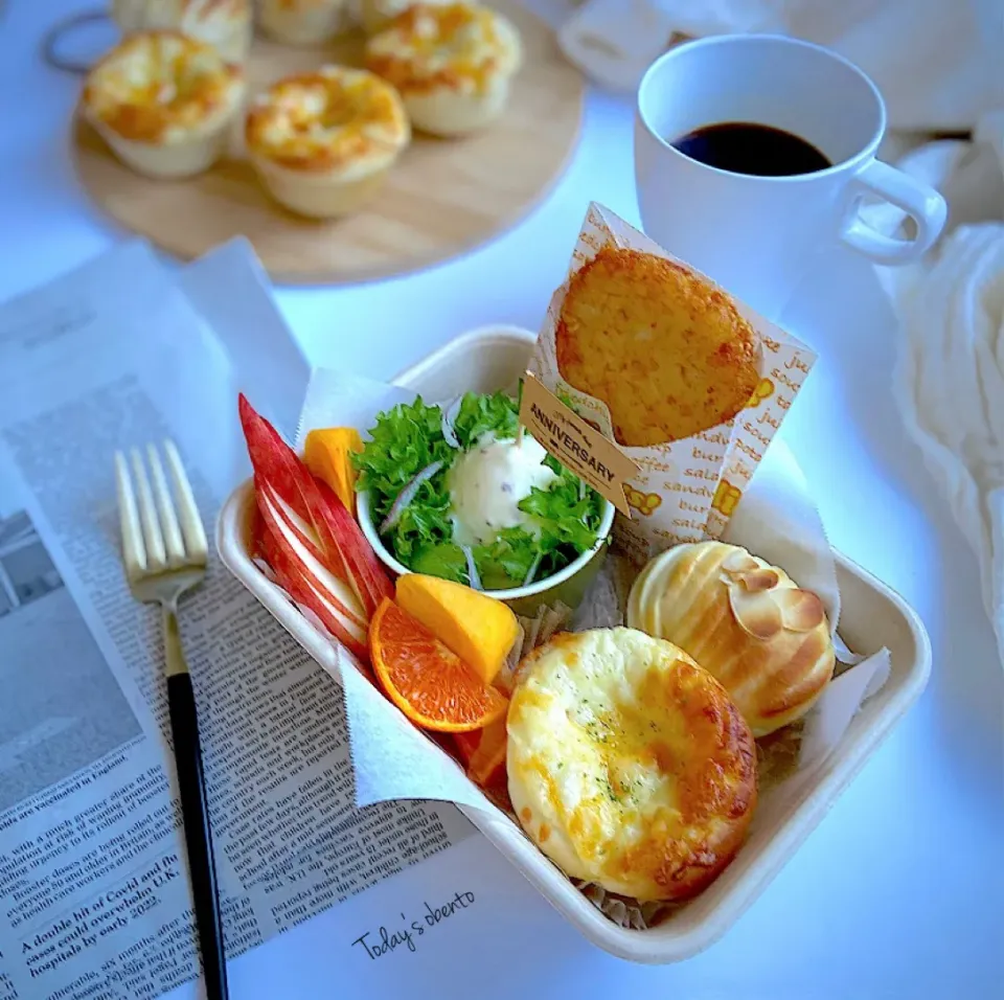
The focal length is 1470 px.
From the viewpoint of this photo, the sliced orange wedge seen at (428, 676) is 420 mm away.
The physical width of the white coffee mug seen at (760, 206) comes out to 85 mm.
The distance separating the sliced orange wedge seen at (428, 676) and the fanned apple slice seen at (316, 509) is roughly 67 mm.
